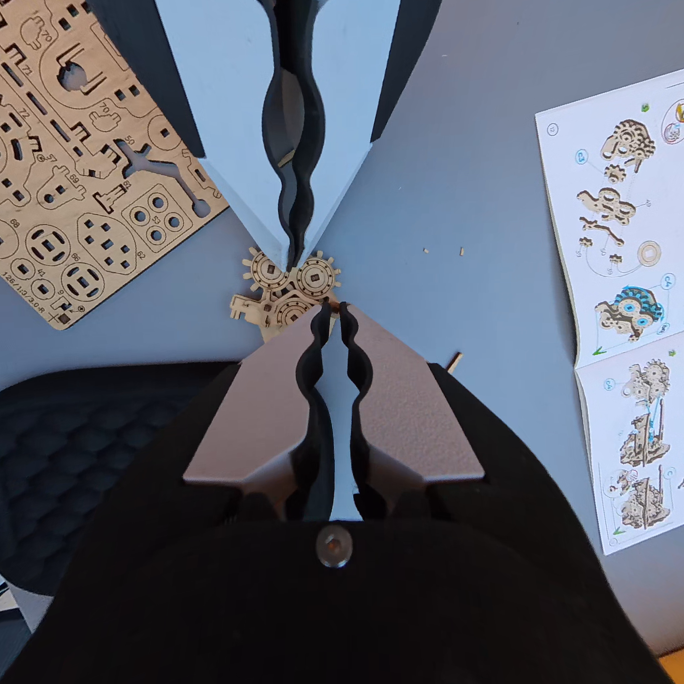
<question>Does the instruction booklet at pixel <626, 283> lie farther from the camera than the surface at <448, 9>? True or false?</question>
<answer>true</answer>
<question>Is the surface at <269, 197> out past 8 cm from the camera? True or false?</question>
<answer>true</answer>
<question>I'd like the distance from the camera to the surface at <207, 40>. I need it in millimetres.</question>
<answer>71 mm</answer>
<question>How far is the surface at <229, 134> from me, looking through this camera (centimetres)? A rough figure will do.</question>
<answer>9 cm</answer>
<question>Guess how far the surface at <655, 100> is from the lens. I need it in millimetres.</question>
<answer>170 mm</answer>
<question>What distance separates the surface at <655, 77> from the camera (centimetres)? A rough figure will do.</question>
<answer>17 cm</answer>
